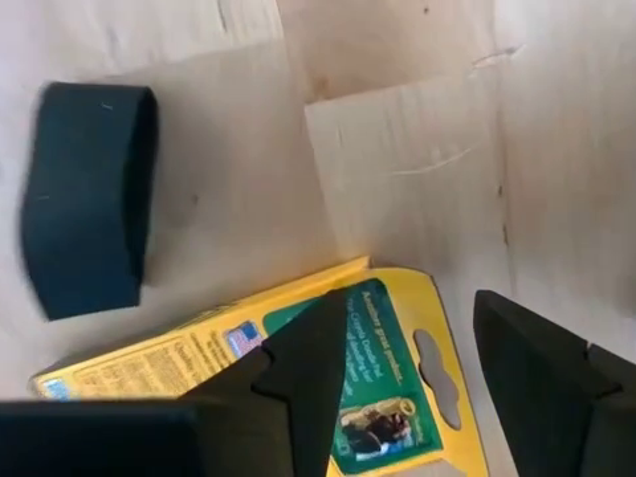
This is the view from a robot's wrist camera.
- The black clip located at [86, 199] is on the left or the right of the end effector?
(a) right
(b) left
- b
- gripper to the crayon box located at [375, 351] move?? left right up down fwd back
[centimetres]
- left by 1.1cm; down by 1.3cm; forward by 0.1cm
- Using the camera on the wrist, should the hand be nudged up or down to point right at the black clip located at [86, 199]?
(a) down
(b) up
- b
